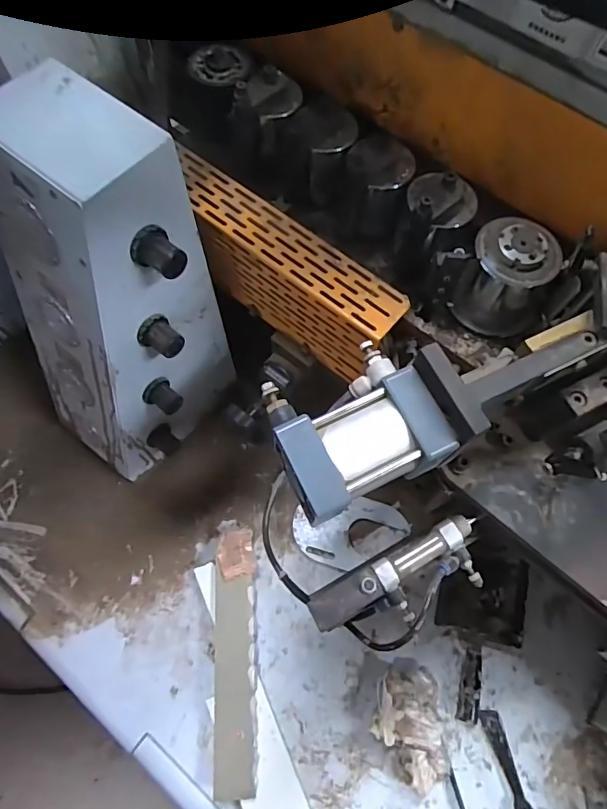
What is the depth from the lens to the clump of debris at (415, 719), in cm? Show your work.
Edge pixels: (399, 658), (421, 797)
Physical size across the line of sight ≈ 17.5 cm
Size in the image = √((421 - 399)² + (797 - 658)²) = 141 px
Focal length ≈ 480 px
Depth = focal length · physical size / size in the image = 480 · 17.5 / 141 = 59.6 cm
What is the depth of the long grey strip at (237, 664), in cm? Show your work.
Edge pixels: (235, 528), (234, 802)
Physical size across the line of sight ≈ 35.8 cm
Size in the image = √((235 - 234)² + (802 - 528)²) = 274 px
Depth = focal length · physical size / size in the image = 480 · 35.8 / 274 = 62.7 cm
